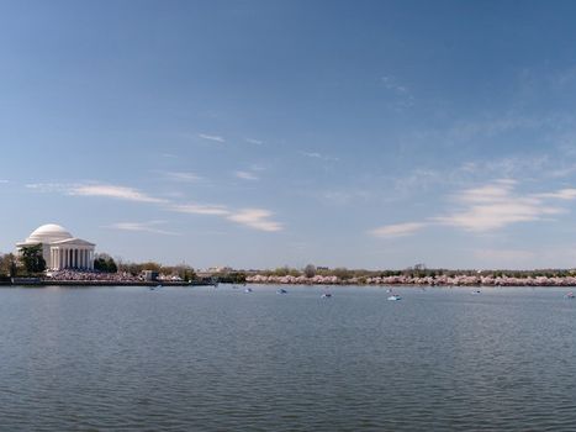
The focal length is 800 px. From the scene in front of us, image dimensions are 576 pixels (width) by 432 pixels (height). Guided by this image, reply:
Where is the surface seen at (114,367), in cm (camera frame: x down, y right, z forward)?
(583, -664, 3173)

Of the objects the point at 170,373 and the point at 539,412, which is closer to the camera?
the point at 539,412

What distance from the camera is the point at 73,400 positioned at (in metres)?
24.5

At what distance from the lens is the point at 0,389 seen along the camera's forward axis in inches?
1051

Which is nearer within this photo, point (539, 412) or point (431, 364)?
point (539, 412)

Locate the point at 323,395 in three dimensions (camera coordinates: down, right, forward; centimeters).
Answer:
(558, 114, 2500)

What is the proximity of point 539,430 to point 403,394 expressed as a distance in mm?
5973

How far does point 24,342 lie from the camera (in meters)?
41.9

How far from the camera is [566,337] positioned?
1791 inches

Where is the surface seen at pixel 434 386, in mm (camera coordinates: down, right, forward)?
(5720, 4937, 26590)

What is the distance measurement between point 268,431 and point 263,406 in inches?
123

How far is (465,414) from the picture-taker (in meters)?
22.0

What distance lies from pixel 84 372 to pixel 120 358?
4.09 metres

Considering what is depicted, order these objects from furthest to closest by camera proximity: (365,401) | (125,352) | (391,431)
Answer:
1. (125,352)
2. (365,401)
3. (391,431)

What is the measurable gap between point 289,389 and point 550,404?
8269mm

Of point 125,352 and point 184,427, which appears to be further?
point 125,352

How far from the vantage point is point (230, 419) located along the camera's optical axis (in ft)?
70.7

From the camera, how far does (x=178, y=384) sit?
27.2m

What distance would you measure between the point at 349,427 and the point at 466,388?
24.2 feet

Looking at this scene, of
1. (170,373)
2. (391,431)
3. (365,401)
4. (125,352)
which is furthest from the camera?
(125,352)

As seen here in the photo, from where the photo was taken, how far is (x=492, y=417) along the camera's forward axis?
21389mm

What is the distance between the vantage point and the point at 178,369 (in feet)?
101

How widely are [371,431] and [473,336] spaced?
27.7m
